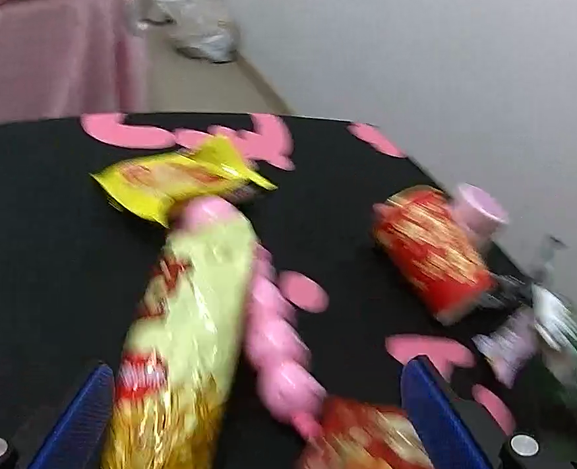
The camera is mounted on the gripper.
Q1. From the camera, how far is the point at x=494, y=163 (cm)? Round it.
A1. 79 cm.

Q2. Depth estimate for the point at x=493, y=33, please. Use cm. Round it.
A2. 72 cm.

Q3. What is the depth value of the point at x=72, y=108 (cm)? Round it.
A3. 40 cm.

